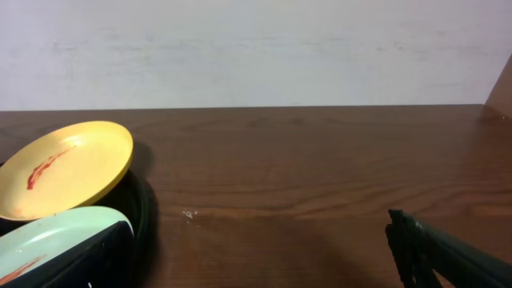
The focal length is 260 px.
How far does the yellow plate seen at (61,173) sit to either side of the jaws?
[A] left: 28 centimetres
[B] right: 28 centimetres
A

What's the forward offset of the yellow plate from the fingertips along the tool axis?
[A] 24 centimetres
[B] 15 centimetres
A

